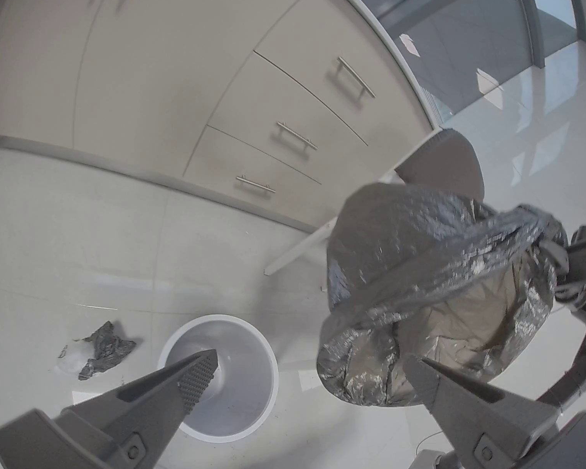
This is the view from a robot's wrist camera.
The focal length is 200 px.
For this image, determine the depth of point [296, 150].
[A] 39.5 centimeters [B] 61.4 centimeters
B
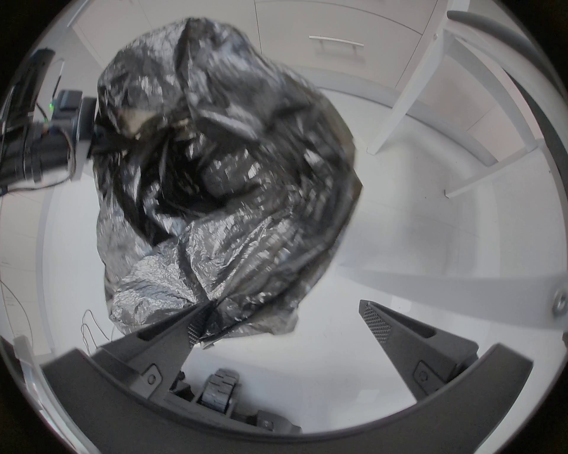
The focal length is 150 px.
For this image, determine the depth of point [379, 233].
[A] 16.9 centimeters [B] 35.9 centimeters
B
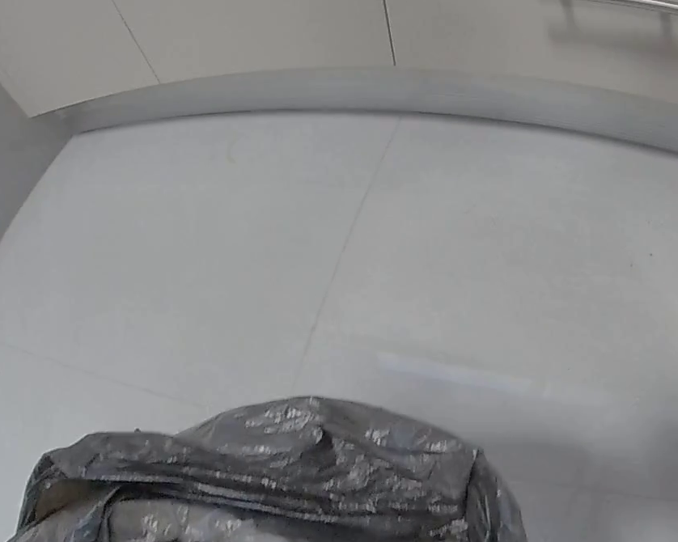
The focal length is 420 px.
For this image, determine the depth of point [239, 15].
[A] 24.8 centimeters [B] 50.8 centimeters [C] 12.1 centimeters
B
